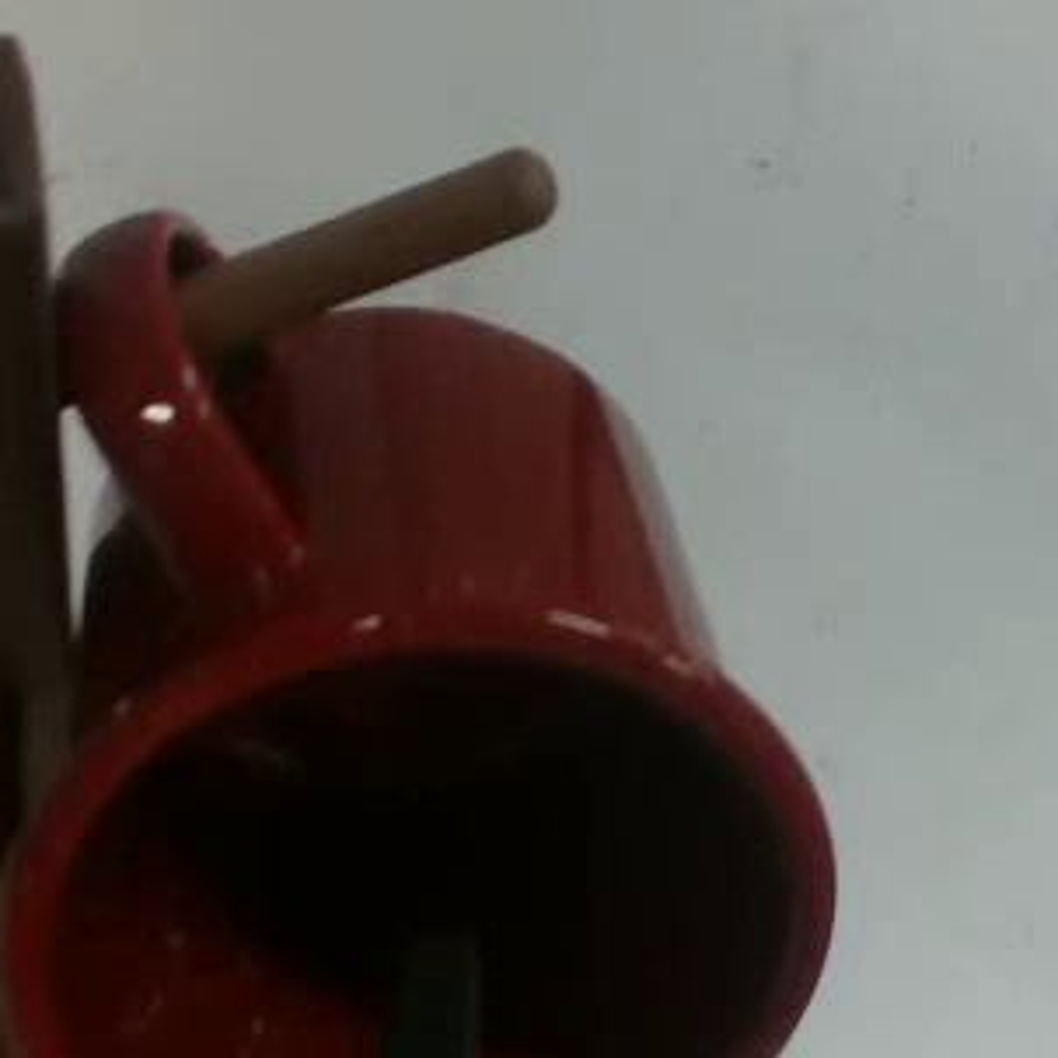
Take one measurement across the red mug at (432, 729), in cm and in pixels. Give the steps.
Physical size ≈ 8.5 cm
Edges: (81, 696), (797, 764)
Size in the image = √((797 - 81)² + (764 - 696)²) = 719 px
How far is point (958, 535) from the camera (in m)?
0.588
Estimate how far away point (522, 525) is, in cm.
25.3
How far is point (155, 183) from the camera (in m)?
0.595
